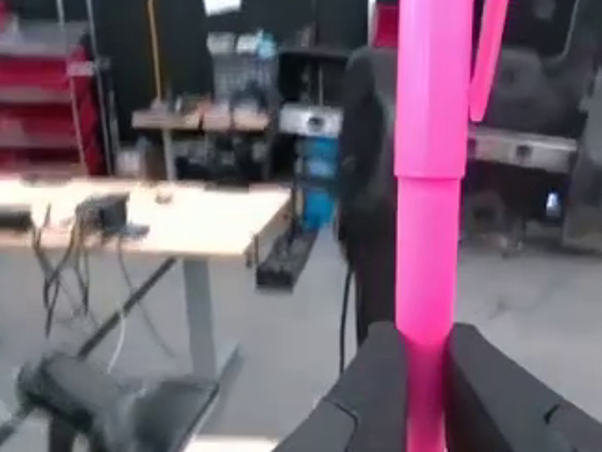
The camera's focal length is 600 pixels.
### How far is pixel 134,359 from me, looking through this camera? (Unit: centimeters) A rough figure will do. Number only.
280

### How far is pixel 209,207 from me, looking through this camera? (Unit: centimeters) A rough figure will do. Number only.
236

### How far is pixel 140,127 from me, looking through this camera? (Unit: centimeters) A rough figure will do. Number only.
461

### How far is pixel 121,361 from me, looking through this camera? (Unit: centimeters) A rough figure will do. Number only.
279

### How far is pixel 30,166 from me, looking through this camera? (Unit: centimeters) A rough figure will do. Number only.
480

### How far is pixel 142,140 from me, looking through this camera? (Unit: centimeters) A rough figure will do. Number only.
480

